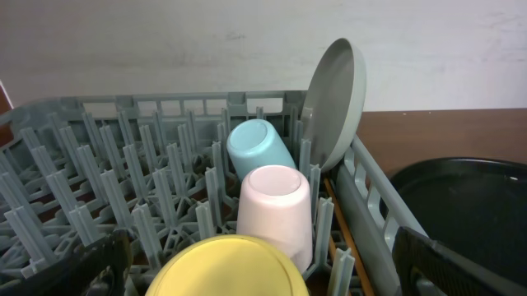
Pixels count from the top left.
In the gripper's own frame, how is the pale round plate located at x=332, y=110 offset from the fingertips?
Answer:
The TCP reaches the pale round plate located at x=332, y=110 after a tool-frame translation of 9.8 cm to the right, 4.9 cm down and 30.1 cm forward.
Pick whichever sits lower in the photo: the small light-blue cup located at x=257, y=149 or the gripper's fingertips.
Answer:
The gripper's fingertips are lower in the photo.
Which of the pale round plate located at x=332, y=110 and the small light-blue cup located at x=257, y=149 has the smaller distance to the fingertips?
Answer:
The answer is the small light-blue cup.
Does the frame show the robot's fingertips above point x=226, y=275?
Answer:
Yes.
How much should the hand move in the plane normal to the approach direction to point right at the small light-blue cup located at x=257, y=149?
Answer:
Move the gripper 0.7 cm to the left and 5.4 cm down.
